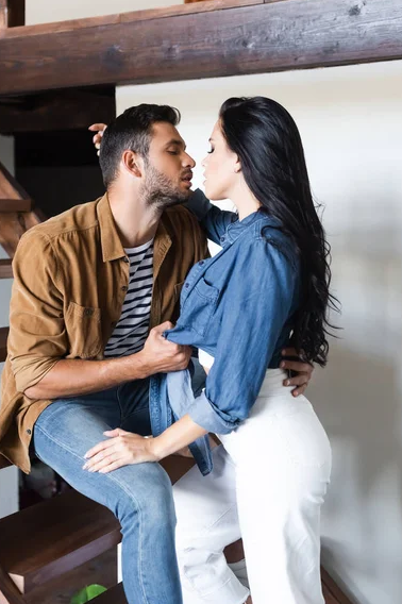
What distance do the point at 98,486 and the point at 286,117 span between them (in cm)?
99

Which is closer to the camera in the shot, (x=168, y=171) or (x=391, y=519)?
(x=168, y=171)

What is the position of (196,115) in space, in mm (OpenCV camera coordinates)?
(-18, -712, 3174)

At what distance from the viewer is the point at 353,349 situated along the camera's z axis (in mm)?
3016

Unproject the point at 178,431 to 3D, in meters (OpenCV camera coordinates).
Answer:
(-0.05, 0.31, 2.00)

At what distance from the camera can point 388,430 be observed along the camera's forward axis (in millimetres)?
2995

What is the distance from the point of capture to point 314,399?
3.13m

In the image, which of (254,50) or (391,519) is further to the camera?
(391,519)

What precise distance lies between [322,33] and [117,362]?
1.01m

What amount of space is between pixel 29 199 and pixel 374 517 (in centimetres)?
169

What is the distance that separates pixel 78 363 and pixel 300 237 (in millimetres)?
650

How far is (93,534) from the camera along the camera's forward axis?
85.8 inches

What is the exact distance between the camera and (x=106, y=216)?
2.25 metres

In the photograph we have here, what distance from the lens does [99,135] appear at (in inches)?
96.3

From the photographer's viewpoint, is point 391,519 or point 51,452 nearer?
point 51,452

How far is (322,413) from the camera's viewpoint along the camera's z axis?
10.2 ft

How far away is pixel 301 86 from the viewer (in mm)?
2973

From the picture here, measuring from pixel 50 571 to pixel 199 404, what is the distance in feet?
1.87

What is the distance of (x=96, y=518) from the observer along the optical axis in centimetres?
229

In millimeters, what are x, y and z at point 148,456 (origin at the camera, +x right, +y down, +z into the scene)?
(-128, 377, 2030)

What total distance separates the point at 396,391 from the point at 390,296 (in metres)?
0.34
